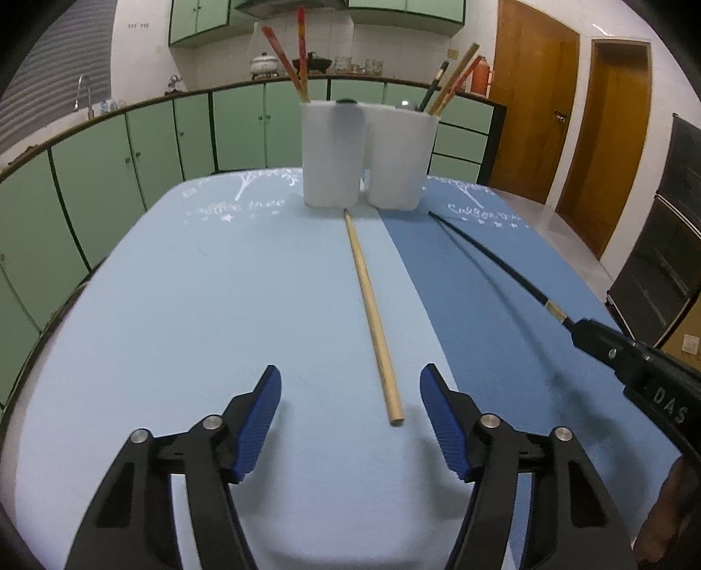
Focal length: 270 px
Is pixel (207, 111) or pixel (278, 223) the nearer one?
Pixel (278, 223) sits closer.
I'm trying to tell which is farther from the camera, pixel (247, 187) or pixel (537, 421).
Pixel (247, 187) lies farther out.
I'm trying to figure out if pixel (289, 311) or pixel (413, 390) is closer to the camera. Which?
It looks like pixel (413, 390) is nearer.
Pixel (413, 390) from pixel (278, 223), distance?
Roughly 210 millimeters in a straight line.
